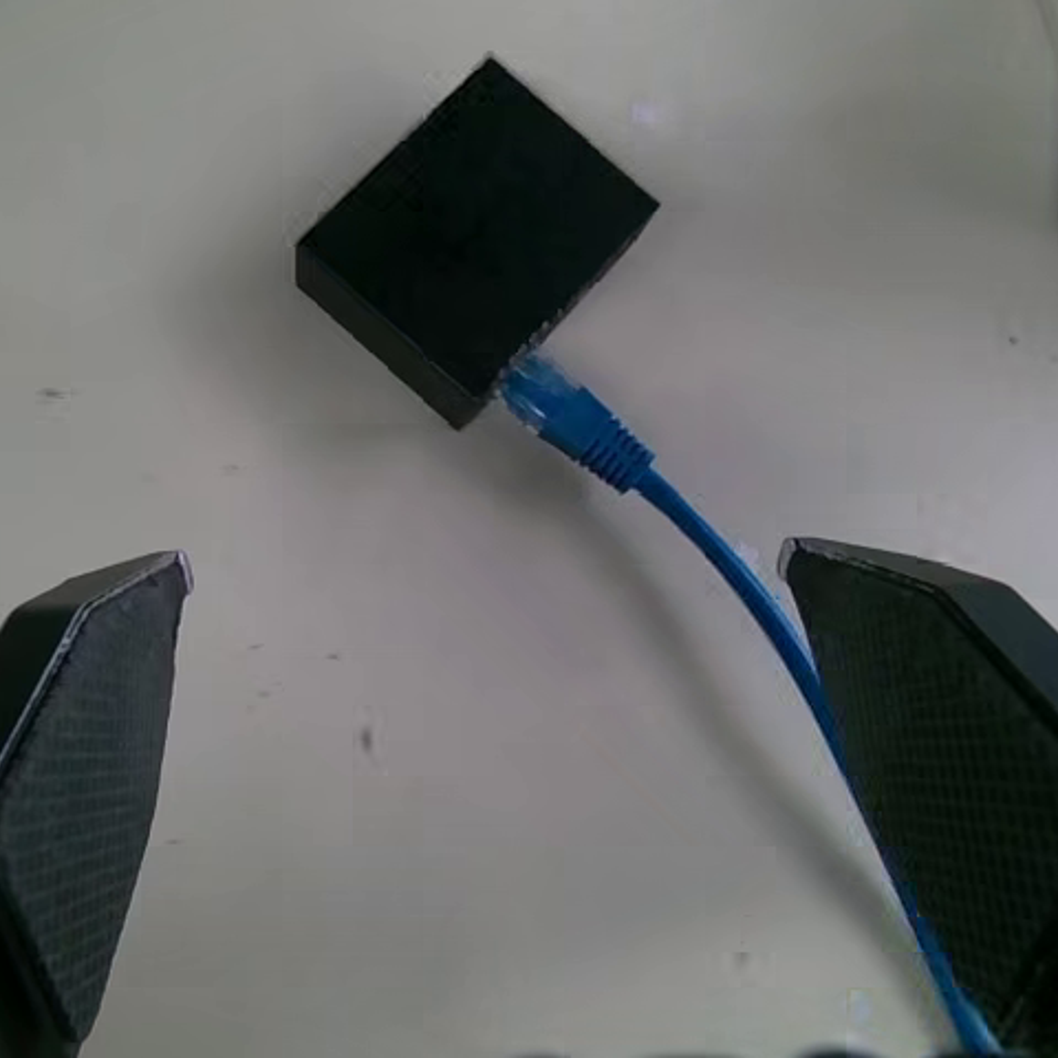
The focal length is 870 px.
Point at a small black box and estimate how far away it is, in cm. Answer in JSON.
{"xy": [474, 236], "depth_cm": 16.2}
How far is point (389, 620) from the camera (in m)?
0.169
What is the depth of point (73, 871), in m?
0.069
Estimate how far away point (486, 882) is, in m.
0.162
